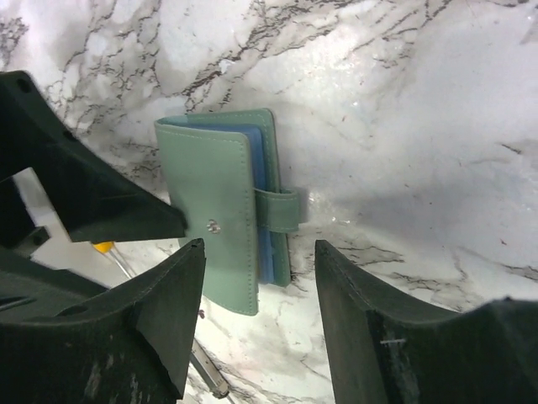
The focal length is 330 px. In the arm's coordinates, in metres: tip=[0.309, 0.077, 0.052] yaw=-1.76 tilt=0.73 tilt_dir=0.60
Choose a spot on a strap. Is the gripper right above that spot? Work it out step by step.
Strap: at (277, 209)
Going straight down, the gripper lands at: (286, 227)
Error right in the picture ~ -0.004 m
Error up in the picture ~ 0.009 m
Picture right, in the arm's axes = (cos(yaw), sin(yaw)) = (cos(-1.76), sin(-1.76)) = (-0.188, -0.982)
Picture up, in the arm's axes = (-sin(yaw), cos(yaw)) = (0.982, -0.188)
Move = error right * picture right + error up * picture up = -0.004 * (-0.188, -0.982) + 0.009 * (0.982, -0.188) = (0.010, 0.002) m
New position = tip + move = (0.309, 0.077) + (0.010, 0.002) = (0.319, 0.079) m
Distance to move = sqrt(0.010**2 + 0.002**2) = 0.010 m
Lined up (within 0.02 m)? 0.010 < 0.02, so yes
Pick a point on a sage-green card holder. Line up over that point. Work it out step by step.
Sage-green card holder: at (206, 162)
Going straight down, the gripper lands at: (286, 227)
Error right in the picture ~ -0.038 m
Error up in the picture ~ 0.032 m
Picture right, in the arm's axes = (cos(yaw), sin(yaw)) = (cos(-1.76), sin(-1.76)) = (-0.188, -0.982)
Picture up, in the arm's axes = (-sin(yaw), cos(yaw)) = (0.982, -0.188)
Move = error right * picture right + error up * picture up = -0.038 * (-0.188, -0.982) + 0.032 * (0.982, -0.188) = (0.039, 0.031) m
New position = tip + move = (0.309, 0.077) + (0.039, 0.031) = (0.348, 0.108) m
Distance to move = sqrt(0.039**2 + 0.031**2) = 0.050 m
Lined up before the move (within 0.02 m)? 0.050 >= 0.02, so no
